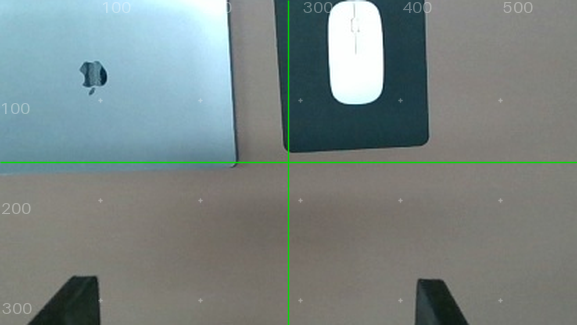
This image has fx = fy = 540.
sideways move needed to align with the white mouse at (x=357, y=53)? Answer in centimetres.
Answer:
right by 8.0 centimetres
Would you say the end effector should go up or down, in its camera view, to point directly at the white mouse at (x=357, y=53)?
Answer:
up
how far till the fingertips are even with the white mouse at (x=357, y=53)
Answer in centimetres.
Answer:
43.4 centimetres
